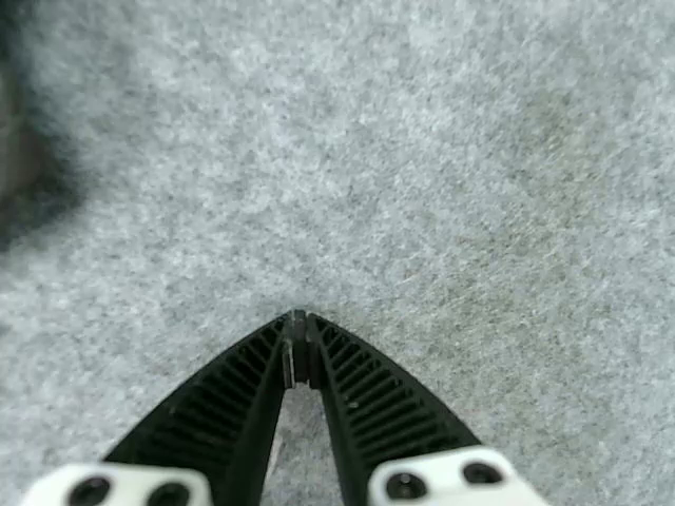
Of the surface at (567, 467) and the surface at (313, 295), the shallower in depth is the surface at (313, 295).
The z-distance from the camera to the surface at (558, 98) is 119 millimeters.
The scene depth at the surface at (150, 475) is 72 millimeters.
Relative to the camera, the surface at (392, 183) sits at a depth of 117 millimeters.
Relative to the camera, the surface at (205, 36) sits at a depth of 101 millimeters.
From where the picture was taken, the surface at (327, 376) is about 99 millimeters away.
